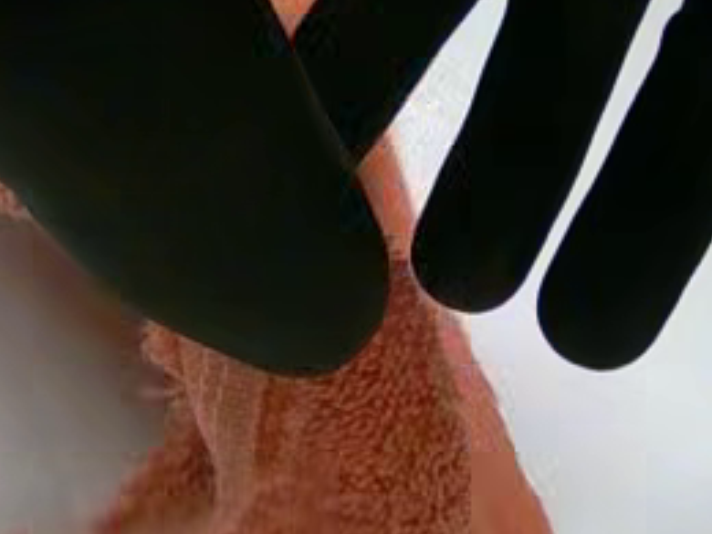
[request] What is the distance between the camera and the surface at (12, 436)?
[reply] ~25.8 centimeters
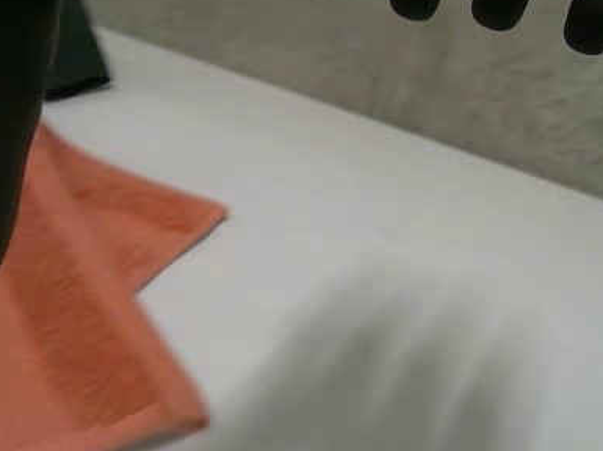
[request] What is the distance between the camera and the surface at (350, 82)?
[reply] ~64.3 centimeters
